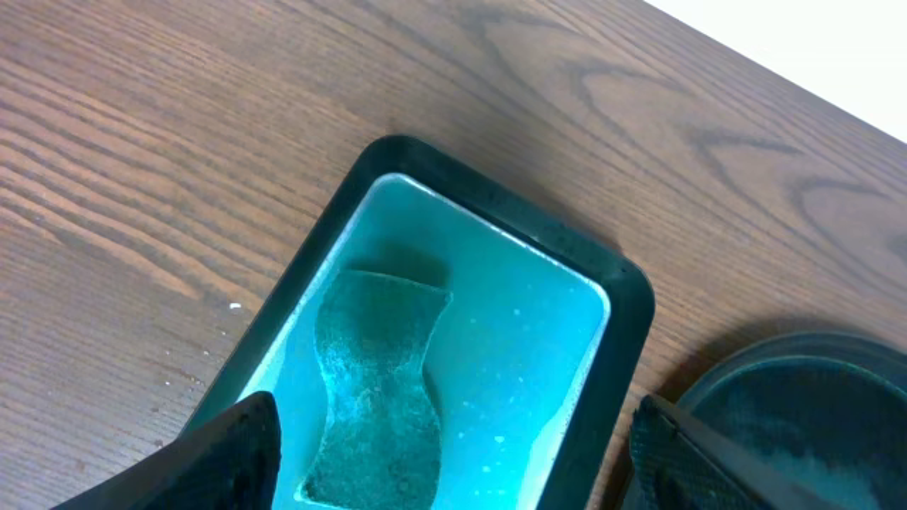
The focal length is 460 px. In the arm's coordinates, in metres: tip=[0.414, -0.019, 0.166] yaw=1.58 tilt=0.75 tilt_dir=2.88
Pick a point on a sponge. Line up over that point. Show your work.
Sponge: pixel (372, 383)
Going straight down, the gripper lands at: (385, 395)
Error right in the picture ≈ -0.007 m
Error up in the picture ≈ 0.006 m
Picture right, in the arm's axes = (cos(yaw), sin(yaw)) = (cos(1.58), sin(1.58)) = (-0.009, 1.000)
Picture up, in the arm's axes = (-sin(yaw), cos(yaw)) = (-1.000, -0.009)
Move = error right × picture right + error up × picture up = -0.007 × (-0.009, 1.000) + 0.006 × (-1.000, -0.009) = (-0.006, -0.007) m
Target = tip + move = (0.414, -0.019) + (-0.006, -0.007) = (0.408, -0.026) m
Distance to move = √((-0.006)² + (-0.007)²) = 0.009 m
Lined up to begin with (within 0.02 m)? 0.009 < 0.02, so yes
